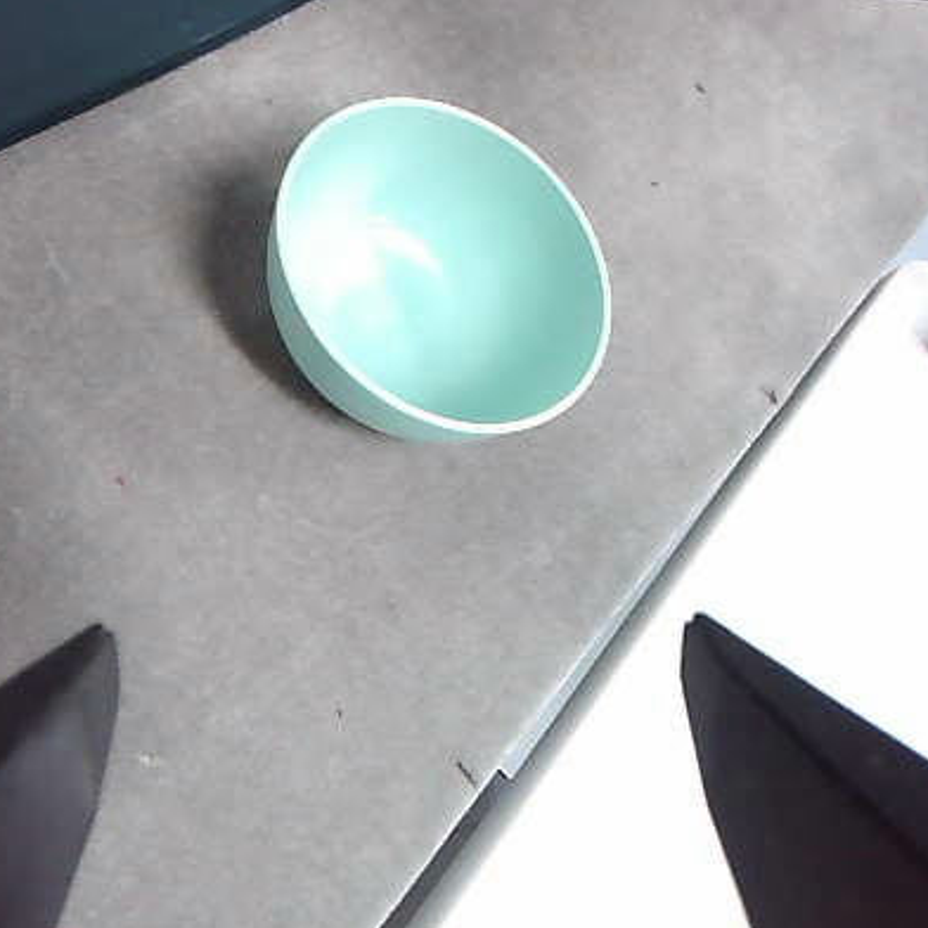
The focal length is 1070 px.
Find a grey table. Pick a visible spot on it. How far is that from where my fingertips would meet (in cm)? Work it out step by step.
Where the fingertips would meet: pixel (412, 650), depth ≈ 12.3 cm
Grey table: pixel (102, 533), depth ≈ 31.9 cm
Forward = object depth - fingertip depth = 31.9 - 12.3 = 19.6 cm
Right of the fingertips ≈ -9.0 cm
Down from the fingertips ≈ 1.2 cm
Total distance = √(forward² + right² + down²) = √(19.6² + (-9.0)² + 1.2²) = 21.6 cm
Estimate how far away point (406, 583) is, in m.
0.355
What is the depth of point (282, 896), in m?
0.302
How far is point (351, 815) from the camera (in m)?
0.319
